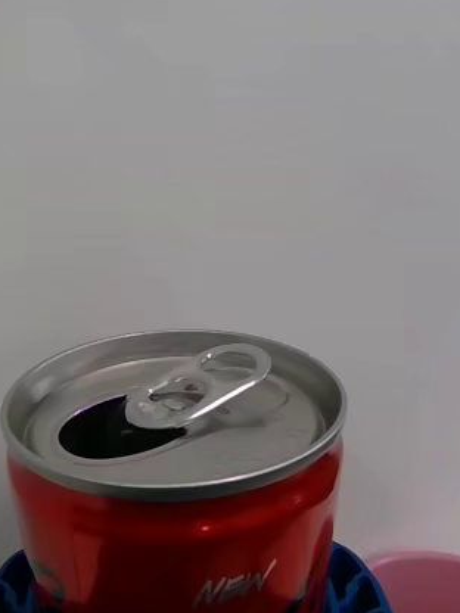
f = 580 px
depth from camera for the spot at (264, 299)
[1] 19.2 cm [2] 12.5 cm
1
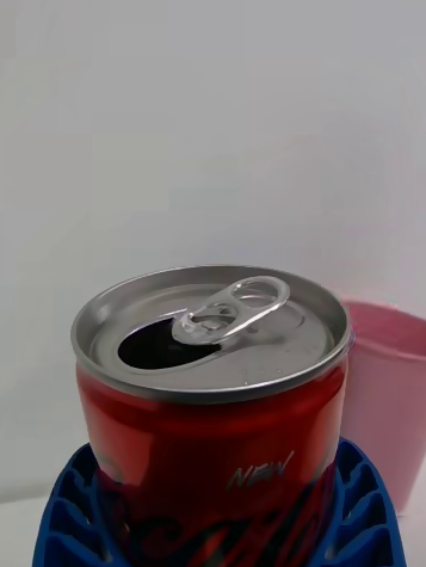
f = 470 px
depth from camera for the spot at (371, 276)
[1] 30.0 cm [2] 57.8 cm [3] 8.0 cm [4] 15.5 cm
2
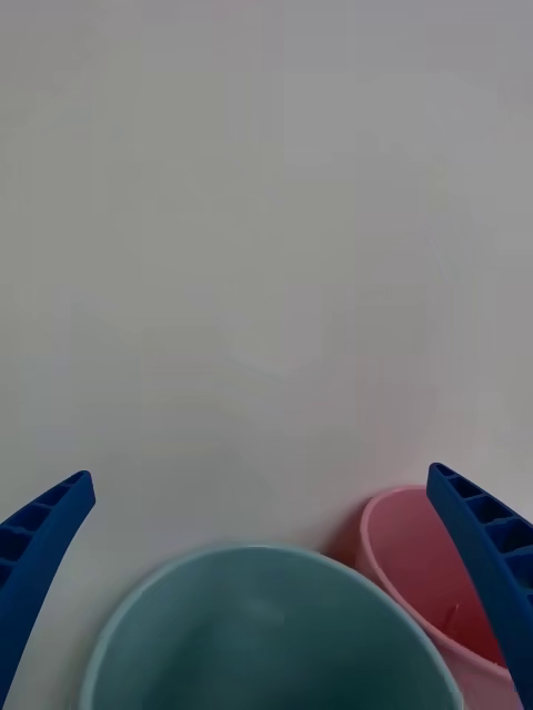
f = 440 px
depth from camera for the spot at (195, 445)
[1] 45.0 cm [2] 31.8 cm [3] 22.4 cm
3
